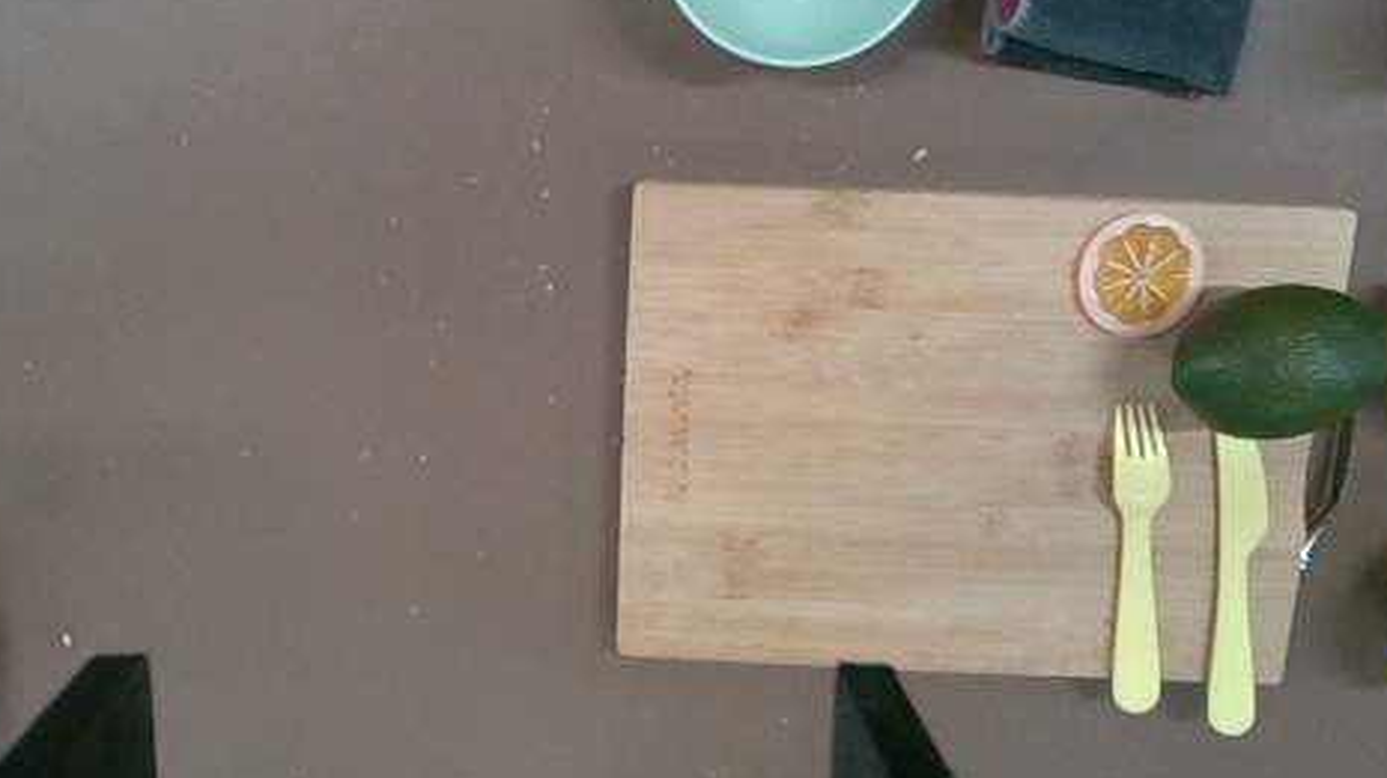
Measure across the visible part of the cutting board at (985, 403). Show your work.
Real size: about 23.8 cm
Edge pixels: (974, 671), (994, 195)
Size in the image = sqrt((994 - 974)^2 + (671 - 195)^2) = 476 px
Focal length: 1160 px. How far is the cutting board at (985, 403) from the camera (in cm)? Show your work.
Depth = focal length * real size / size in the image = 1160 * 23.8 / 476 = 58.0 cm
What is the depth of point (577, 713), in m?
0.603
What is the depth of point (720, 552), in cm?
56.6
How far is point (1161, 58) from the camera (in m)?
0.496
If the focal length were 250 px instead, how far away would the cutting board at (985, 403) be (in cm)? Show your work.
Depth = focal length * real size / size in the image = 250 * 23.8 / 476 = 12.5 cm
